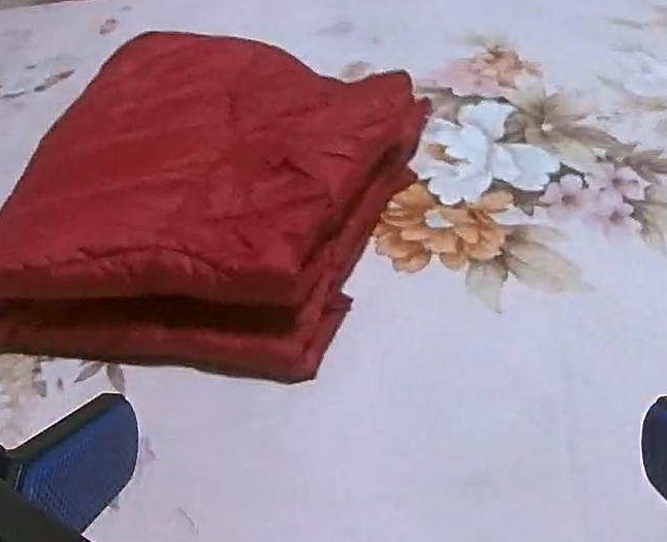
[request] How far does the camera sit from the point at (58,279) (millimetres)? A rough figure will do.
[reply] About 388 millimeters
[request] Camera distance of the point at (303,86) (millimetres)? A rough figure will do.
[reply] About 521 millimeters
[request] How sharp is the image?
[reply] Somewhat soft and grainy
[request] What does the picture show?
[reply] A folded red piece of fabric lies on a pale floral-patterned surface, with the gripper's dark and blue fingertips at the lower edges.
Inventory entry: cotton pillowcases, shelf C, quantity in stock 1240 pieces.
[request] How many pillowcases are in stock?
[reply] There are 1240 pieces in stock.
[request] How far off is the red padded jacket near (208,195) from the point at (623,82) (millimetres)? A rough figure will do.
[reply] About 391 millimeters
